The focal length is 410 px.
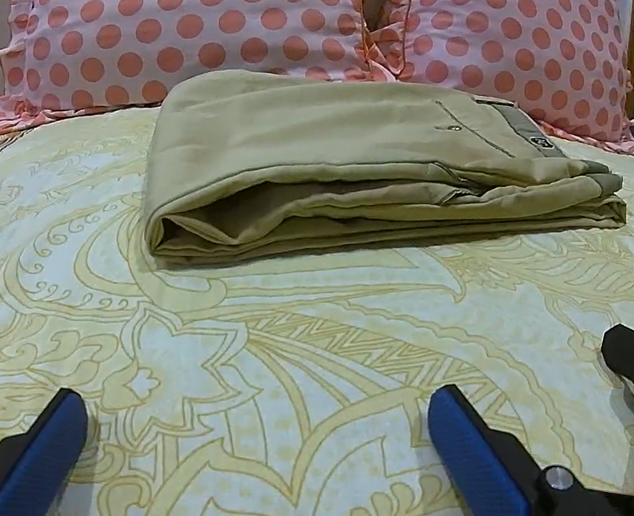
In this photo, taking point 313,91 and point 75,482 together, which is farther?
point 313,91

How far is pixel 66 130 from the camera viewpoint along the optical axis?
32.7cm

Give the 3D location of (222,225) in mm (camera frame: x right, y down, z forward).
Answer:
(-39, -14, 167)

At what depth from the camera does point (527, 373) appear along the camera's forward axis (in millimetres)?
133

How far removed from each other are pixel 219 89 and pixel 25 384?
0.282 m

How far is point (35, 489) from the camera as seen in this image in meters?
0.063

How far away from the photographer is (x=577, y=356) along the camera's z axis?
0.466 feet

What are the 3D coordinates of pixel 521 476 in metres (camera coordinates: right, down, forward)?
(0.045, 0.045, 0.070)

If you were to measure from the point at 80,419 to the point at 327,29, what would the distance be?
45.1 cm

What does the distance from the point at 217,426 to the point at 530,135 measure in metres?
0.366

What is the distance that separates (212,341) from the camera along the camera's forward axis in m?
0.134

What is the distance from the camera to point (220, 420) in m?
0.109

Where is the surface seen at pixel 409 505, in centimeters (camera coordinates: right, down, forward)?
(2.7, 6.4, 9.3)

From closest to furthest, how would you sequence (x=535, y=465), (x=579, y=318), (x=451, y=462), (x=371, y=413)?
(x=535, y=465) → (x=451, y=462) → (x=371, y=413) → (x=579, y=318)

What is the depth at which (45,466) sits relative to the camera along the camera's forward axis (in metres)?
0.070

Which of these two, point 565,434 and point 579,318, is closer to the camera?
point 565,434

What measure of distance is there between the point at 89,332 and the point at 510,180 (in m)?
0.224

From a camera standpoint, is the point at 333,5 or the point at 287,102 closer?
the point at 287,102

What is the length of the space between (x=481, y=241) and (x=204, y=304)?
0.480 ft

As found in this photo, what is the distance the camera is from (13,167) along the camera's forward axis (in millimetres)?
260

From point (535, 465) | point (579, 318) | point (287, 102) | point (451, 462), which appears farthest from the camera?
point (287, 102)

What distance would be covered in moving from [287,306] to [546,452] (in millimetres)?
107

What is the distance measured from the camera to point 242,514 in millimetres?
87
